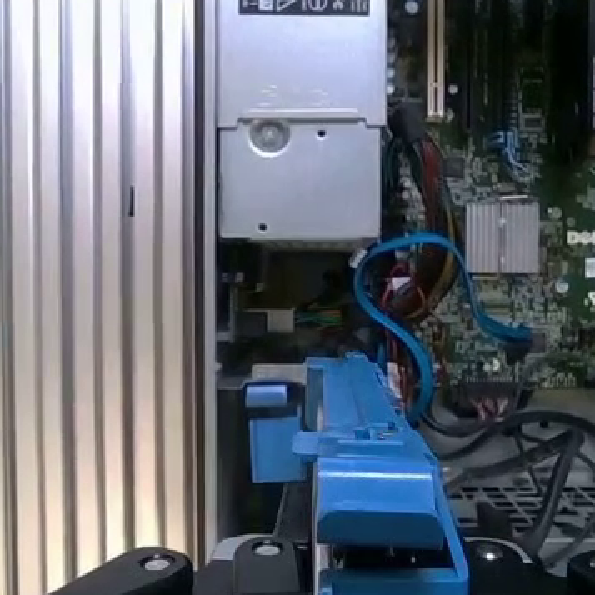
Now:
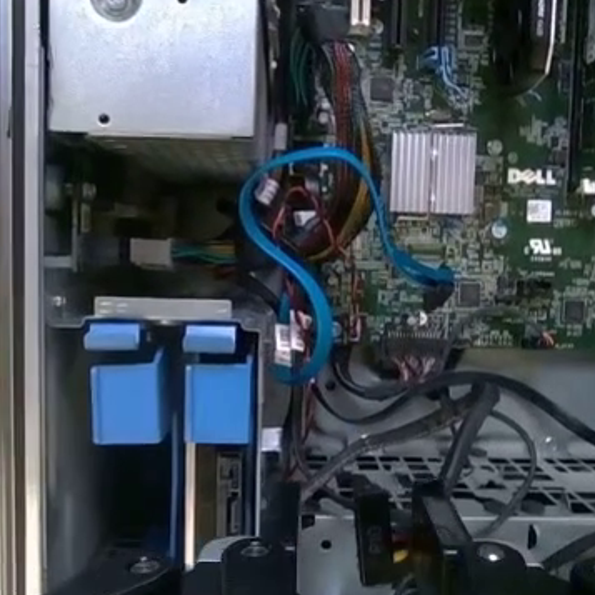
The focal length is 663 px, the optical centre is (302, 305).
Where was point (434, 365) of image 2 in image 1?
[507, 406]
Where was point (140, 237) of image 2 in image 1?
[272, 308]
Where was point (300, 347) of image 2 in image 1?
[399, 395]
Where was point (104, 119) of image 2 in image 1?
[262, 227]
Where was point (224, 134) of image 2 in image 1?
[355, 236]
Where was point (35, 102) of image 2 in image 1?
[212, 216]
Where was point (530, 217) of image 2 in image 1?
[588, 273]
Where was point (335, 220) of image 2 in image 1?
[425, 286]
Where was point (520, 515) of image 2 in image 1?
[594, 537]
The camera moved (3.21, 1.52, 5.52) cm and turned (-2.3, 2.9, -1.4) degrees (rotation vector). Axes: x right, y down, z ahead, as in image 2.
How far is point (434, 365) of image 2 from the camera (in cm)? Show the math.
Same point in image 1: (507, 406)
Lens distortion: small
Corrected for the turn = (507, 406) rotated by (2.3, -2.9, 1.4) degrees = (468, 382)
Disparity in x = 468 - 434 = 34 px
Pixels from centre = 468 - 302 = 166 px
Depth = (focal length · move right - pixels from centre · move ahead) / disparity = (663 · 3.21 - 166 · 5.52) / 34 = (2128.23 - 916.32) / 34 = 1211.91 / 34 = 35.6 cm
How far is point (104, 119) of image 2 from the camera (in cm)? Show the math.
Same point in image 1: (262, 227)
Lens distortion: small
Corrected for the turn = (262, 227) rotated by (2.3, -2.9, 1.4) degrees = (230, 198)
Disparity in x = 230 - 104 = 126 px
Pixels from centre = 230 - 302 = -72 px
Depth = (focal length · move right - pixels from centre · move ahead) / disparity = (663 · 3.21 - (-72) · 5.52) / 126 = (2128.23 - (-397.44)) / 126 = 2525.67 / 126 = 20.0 cm
